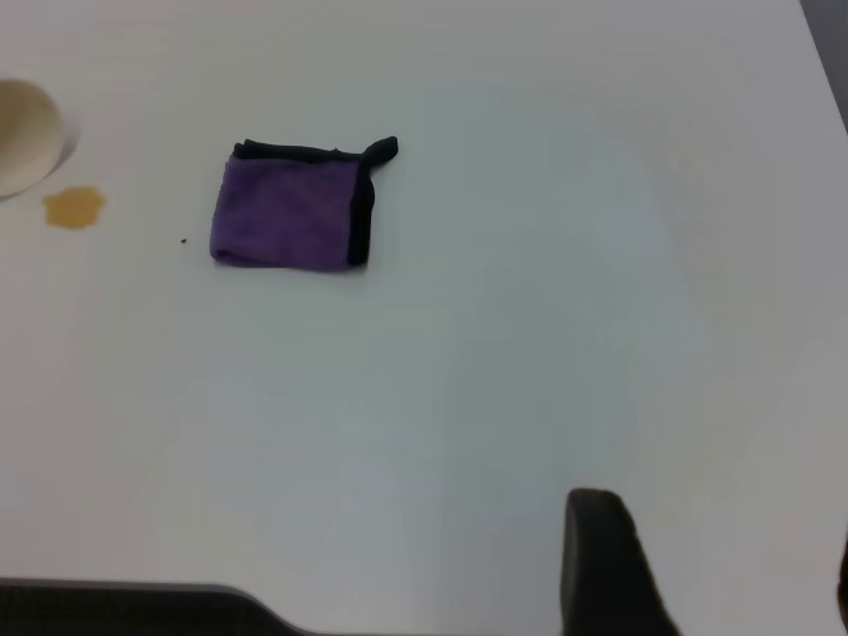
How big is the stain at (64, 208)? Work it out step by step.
Actual size ≈ 4.2 cm
Edges: (44, 208), (102, 208)
Apparent size = 102 - 44 = 58 px
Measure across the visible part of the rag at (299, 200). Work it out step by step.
Actual size ≈ 11.2 cm
Edges: (219, 195), (372, 205)
Apparent size = √((372 - 219)² + (205 - 195)²) = 153 px
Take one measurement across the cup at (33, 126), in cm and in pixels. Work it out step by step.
Actual size ≈ 8.0 cm
Edges: (33, 84), (33, 184)
Apparent size = 184 - 84 = 100 px
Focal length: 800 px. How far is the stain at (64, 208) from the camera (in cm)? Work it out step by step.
Depth = focal length × actual size / apparent size = 800 × 4.2 / 58 = 57.9 cm
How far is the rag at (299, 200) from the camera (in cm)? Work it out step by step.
Depth = focal length × actual size / apparent size = 800 × 11.2 / 153 = 58.6 cm
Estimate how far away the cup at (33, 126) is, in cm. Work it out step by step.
Depth = focal length × actual size / apparent size = 800 × 8.0 / 100 = 64.0 cm
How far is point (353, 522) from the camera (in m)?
0.481
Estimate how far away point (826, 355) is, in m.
0.543
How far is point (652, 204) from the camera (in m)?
0.608
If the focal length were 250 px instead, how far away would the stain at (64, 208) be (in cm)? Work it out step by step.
Depth = focal length × actual size / apparent size = 250 × 4.2 / 58 = 18.1 cm
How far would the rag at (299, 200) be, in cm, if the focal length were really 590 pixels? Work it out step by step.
Depth = focal length × actual size / apparent size = 590 × 11.2 / 153 = 43.2 cm
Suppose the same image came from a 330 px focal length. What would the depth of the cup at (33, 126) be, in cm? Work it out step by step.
Depth = focal length × actual size / apparent size = 330 × 8.0 / 100 = 26.4 cm
